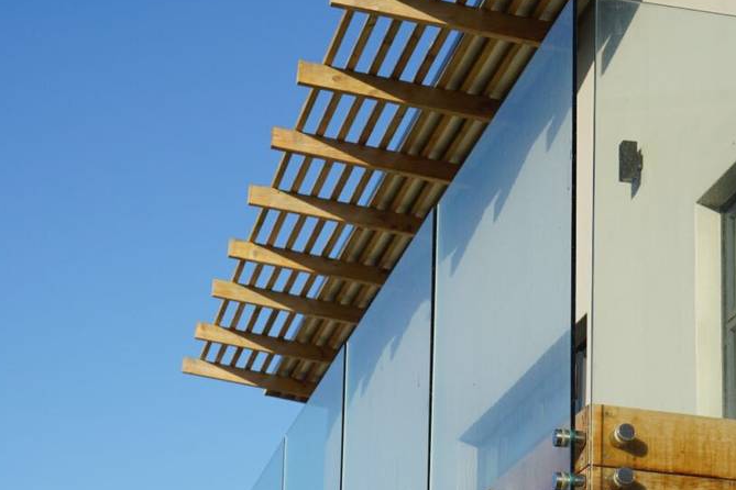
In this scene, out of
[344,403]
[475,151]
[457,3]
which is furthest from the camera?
[457,3]

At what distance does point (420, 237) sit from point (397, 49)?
4096 millimetres

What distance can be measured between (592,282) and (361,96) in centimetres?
605

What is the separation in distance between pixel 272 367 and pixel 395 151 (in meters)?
4.77

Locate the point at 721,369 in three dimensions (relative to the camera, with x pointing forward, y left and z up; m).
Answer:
(4.11, -0.90, -0.32)

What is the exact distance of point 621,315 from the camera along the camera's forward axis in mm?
3992

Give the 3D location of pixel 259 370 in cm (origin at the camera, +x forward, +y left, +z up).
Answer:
(1506, 102, -118)

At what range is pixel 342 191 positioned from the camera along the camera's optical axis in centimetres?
1152

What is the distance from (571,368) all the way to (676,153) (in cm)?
69

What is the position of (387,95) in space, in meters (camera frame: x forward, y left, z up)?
(9.93, -0.12, 0.92)

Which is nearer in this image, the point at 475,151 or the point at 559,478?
the point at 559,478

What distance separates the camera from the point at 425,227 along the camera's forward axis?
587 cm

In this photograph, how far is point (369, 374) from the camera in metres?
6.41

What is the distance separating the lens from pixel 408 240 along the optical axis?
11856 mm

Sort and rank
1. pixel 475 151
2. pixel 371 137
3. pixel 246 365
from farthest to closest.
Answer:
pixel 246 365 > pixel 371 137 > pixel 475 151

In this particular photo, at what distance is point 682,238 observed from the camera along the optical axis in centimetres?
428

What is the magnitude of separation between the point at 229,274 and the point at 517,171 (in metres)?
8.29

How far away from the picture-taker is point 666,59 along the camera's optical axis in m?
4.27

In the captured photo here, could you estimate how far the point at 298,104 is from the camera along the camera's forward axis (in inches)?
405

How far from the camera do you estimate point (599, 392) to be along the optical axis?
154 inches

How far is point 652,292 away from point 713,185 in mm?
512

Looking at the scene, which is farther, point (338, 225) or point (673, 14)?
point (338, 225)

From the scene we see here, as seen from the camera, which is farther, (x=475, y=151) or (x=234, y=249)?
(x=234, y=249)
